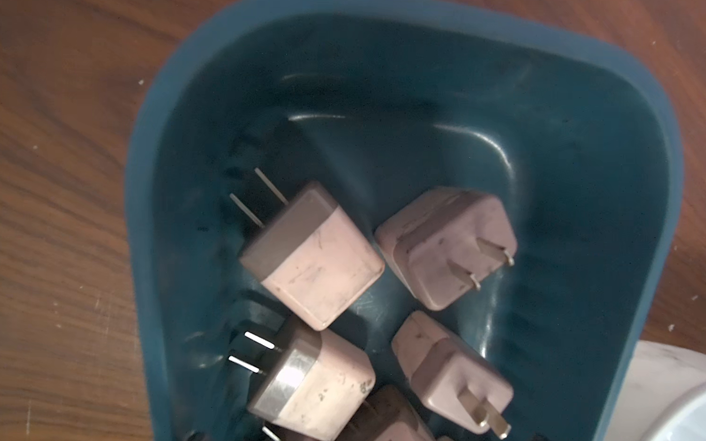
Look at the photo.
<question>The point at (x=203, y=97) — depth?</question>
<answer>~7.9 cm</answer>
<question>quick q: the point at (x=466, y=35) farther from cam than the point at (x=461, y=169)? Return a boolean.</question>
<answer>false</answer>
<question>hey which is further back, the point at (x=144, y=270) or the point at (x=553, y=113)</question>
<answer>the point at (x=553, y=113)</answer>
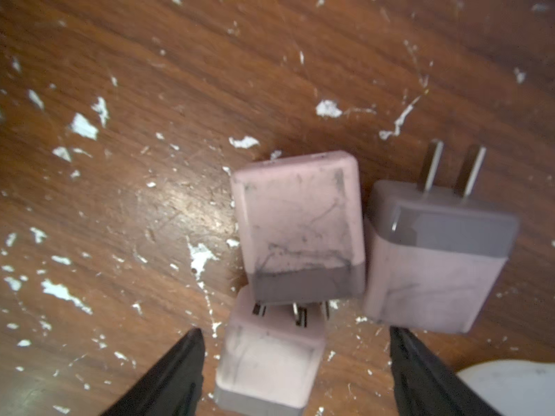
<question>The point at (x=509, y=225) — depth?</question>
<answer>~7.1 cm</answer>
<question>quick q: the point at (x=206, y=252) farther from cam than the point at (x=256, y=275)? Return a boolean.</question>
<answer>true</answer>
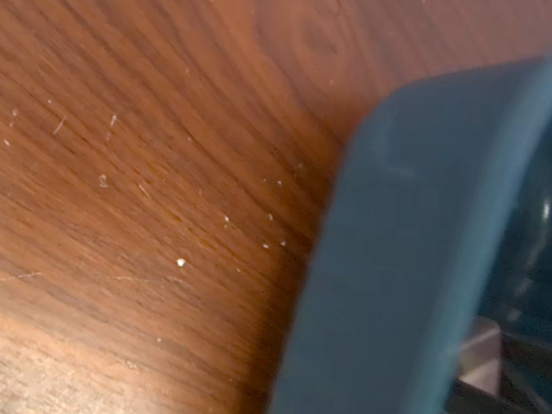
<question>The point at (x=11, y=397) — depth?</question>
<answer>~14.5 cm</answer>
<question>quick q: the point at (x=113, y=357) farther from cam than the point at (x=30, y=43)? Return a boolean.</question>
<answer>true</answer>
